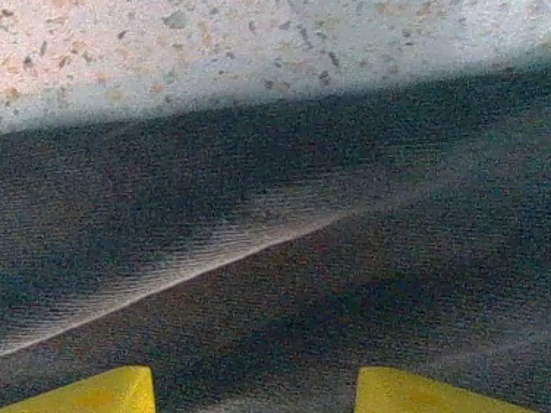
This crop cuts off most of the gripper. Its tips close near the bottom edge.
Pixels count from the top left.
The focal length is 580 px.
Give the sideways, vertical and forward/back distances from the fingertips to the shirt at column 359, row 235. 0.9 in right, 0.4 in up, 1.3 in forward.
